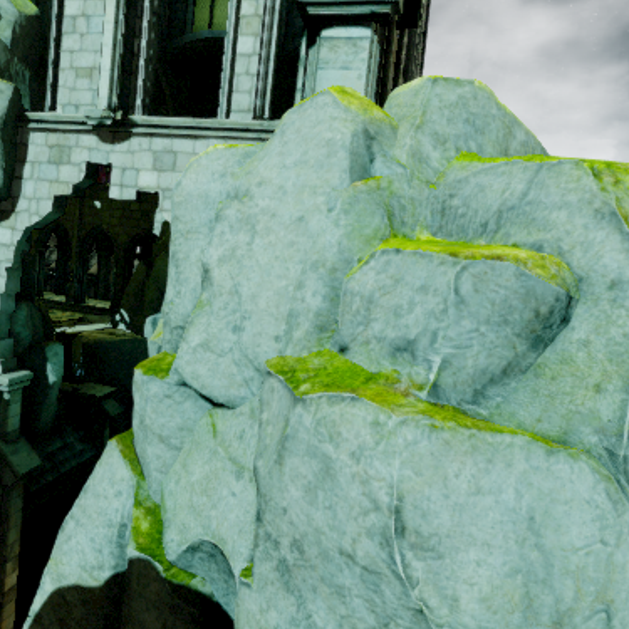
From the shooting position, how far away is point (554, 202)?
4522 millimetres

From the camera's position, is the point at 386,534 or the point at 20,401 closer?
the point at 386,534

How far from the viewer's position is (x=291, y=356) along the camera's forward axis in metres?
5.06

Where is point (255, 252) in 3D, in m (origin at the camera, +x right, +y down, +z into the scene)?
(-0.66, -0.68, 5.76)

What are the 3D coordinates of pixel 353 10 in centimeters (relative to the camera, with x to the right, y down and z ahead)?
(42, -347, 604)

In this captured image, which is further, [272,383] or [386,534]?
[272,383]

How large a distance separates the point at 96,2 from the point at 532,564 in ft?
45.0

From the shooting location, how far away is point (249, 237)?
5813 mm

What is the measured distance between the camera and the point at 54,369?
14.6 m

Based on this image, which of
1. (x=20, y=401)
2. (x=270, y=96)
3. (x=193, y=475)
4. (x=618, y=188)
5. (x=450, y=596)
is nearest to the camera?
(x=450, y=596)

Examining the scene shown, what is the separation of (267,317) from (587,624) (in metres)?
3.49

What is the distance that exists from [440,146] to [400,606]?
4.23m

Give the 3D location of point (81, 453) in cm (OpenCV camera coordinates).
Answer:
(-776, 459, 1722)

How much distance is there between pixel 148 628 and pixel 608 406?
16.6 feet

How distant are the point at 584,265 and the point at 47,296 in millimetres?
33837

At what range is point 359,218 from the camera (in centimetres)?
534

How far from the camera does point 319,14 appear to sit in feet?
20.0

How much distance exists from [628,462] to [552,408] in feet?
1.75

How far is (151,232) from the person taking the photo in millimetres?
29051

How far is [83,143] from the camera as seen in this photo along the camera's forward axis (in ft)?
39.0

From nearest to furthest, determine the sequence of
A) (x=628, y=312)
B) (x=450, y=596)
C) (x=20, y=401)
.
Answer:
(x=450, y=596) → (x=628, y=312) → (x=20, y=401)

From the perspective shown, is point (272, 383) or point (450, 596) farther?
point (272, 383)

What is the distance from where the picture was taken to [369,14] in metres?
6.00
